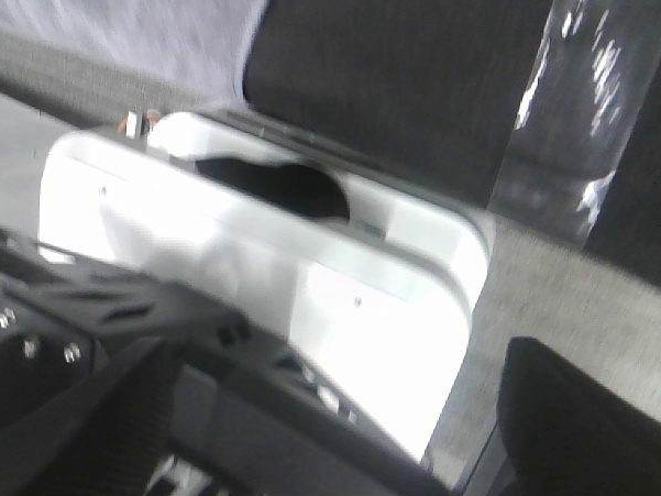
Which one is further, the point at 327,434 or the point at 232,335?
the point at 232,335

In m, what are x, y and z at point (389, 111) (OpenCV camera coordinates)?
(0.027, -0.062, 0.247)

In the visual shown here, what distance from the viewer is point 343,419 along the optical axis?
34.7cm

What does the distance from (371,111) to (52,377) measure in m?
0.23

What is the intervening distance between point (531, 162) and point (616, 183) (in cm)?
3.4

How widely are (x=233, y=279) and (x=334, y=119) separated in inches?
12.50

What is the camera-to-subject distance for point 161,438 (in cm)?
11.4

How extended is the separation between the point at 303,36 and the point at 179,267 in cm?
37.3

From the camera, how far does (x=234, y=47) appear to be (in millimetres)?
280

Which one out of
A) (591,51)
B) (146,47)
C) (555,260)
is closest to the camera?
(591,51)

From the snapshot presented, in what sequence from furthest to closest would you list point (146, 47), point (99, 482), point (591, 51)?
point (146, 47) → point (591, 51) → point (99, 482)

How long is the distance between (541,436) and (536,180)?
15.7 centimetres

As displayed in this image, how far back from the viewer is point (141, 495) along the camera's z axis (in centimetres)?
10.6

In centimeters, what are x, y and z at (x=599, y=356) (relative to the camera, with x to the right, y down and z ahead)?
(51.6, 20.8, 106.4)

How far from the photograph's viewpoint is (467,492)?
0.26 meters

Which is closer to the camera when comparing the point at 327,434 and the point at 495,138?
the point at 495,138

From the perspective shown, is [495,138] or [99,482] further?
[495,138]

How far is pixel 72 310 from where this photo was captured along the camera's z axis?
0.34 metres

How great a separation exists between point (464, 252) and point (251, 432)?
34.6cm

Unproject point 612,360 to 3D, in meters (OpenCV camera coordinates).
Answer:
(0.535, 0.213, 1.057)

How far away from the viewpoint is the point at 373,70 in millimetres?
243

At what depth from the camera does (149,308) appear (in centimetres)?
42.2

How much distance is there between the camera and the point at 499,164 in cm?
23.9
